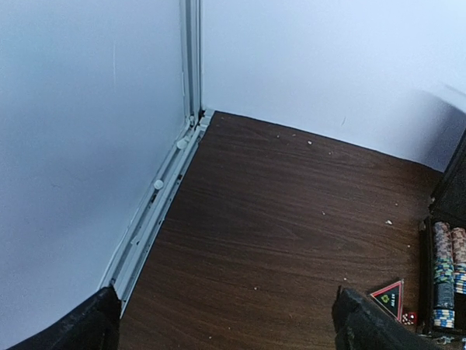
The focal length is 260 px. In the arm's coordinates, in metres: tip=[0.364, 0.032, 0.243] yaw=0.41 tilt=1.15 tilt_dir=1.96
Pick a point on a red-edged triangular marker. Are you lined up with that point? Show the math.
Red-edged triangular marker: at (387, 297)
Spot straight below the gripper: (215, 344)
Error right in the image ~ 0.245 m
Error up in the image ~ 0.041 m
Image right, in the arm's axes = (cos(yaw), sin(yaw)) = (cos(0.41), sin(0.41)) = (0.917, 0.399)
Image up, in the arm's axes = (-sin(yaw), cos(yaw)) = (-0.399, 0.917)
Move = error right * image right + error up * image up = 0.245 * (0.917, 0.399) + 0.041 * (-0.399, 0.917) = (0.208, 0.135) m
Goal = tip + move = (0.364, 0.032) + (0.208, 0.135) = (0.572, 0.167) m
Length of the move = sqrt(0.208**2 + 0.135**2) = 0.248 m
Lined up (within 0.02 m)? 0.248 >= 0.02, so no
